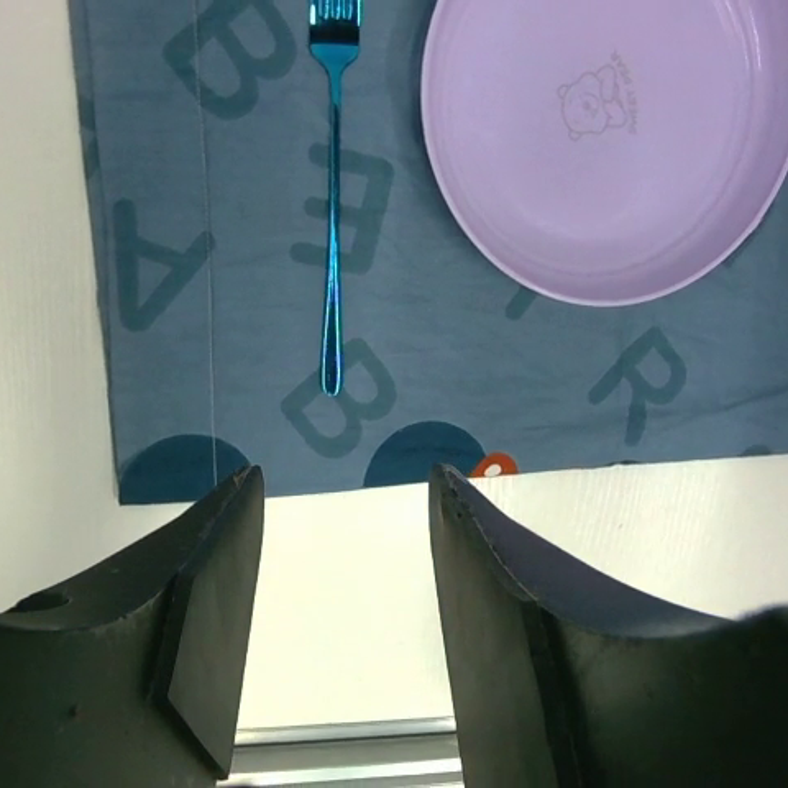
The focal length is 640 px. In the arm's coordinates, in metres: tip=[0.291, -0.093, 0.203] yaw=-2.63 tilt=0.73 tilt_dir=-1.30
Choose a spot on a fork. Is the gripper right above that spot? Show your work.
Fork: at (334, 45)
Spot straight below the gripper: (274, 373)
Gap right in the image ≈ 0.030 m
Gap up in the image ≈ 0.155 m
Image right, in the arm's axes = (cos(yaw), sin(yaw)) = (cos(-2.63), sin(-2.63)) = (-0.872, -0.490)
Image up, in the arm's axes = (-sin(yaw), cos(yaw)) = (0.490, -0.872)
Move = gap right × image right + gap up × image up = 0.030 × (-0.872, -0.490) + 0.155 × (0.490, -0.872) = (0.050, -0.150) m
Target = tip + move = (0.291, -0.093) + (0.050, -0.150) = (0.341, -0.243) m
Length of the move = √(0.050² + (-0.150)²) = 0.158 m
Lined up (within 0.02 m)? 0.158 ≥ 0.02, so no
